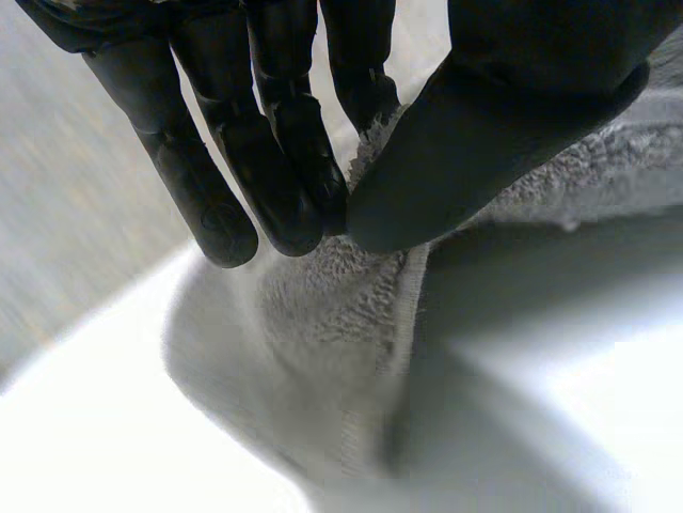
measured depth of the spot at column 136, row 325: 482 mm
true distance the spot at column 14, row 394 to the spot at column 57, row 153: 311 mm
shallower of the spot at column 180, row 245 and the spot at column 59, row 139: the spot at column 59, row 139
